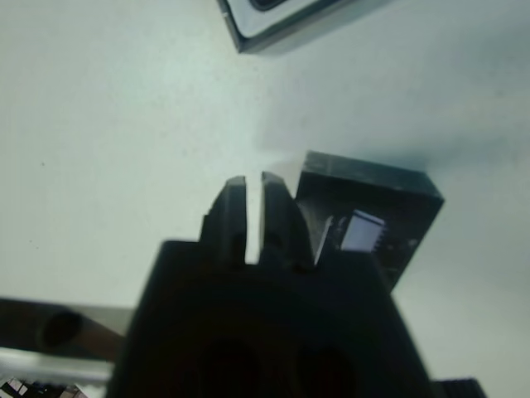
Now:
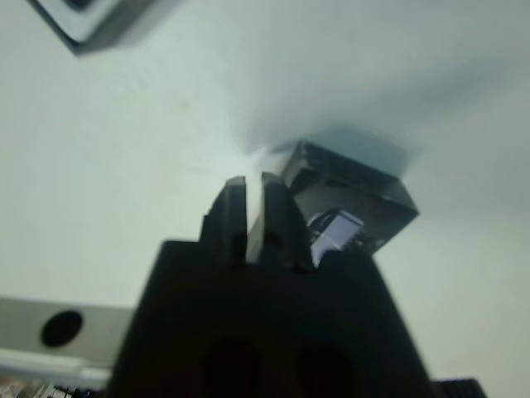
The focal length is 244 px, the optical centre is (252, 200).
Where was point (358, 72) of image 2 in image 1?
[492, 138]
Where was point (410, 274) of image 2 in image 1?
[472, 349]
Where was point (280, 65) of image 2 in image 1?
[415, 114]
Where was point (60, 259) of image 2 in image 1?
[101, 248]
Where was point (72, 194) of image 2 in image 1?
[147, 188]
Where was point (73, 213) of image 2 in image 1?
[138, 206]
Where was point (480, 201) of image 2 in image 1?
out of view
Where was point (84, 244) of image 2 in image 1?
[133, 238]
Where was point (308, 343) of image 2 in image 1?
on the gripper
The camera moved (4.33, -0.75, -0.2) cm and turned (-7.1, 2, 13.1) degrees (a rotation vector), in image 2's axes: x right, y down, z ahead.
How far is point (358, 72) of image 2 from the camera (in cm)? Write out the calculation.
Match in image 1: (492, 138)
Lens distortion: too large to triangulate
Depth ~ 9.9 cm
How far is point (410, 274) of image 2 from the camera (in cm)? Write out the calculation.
Match in image 1: (472, 349)
Lens distortion: too large to triangulate
Depth ~ 16.5 cm
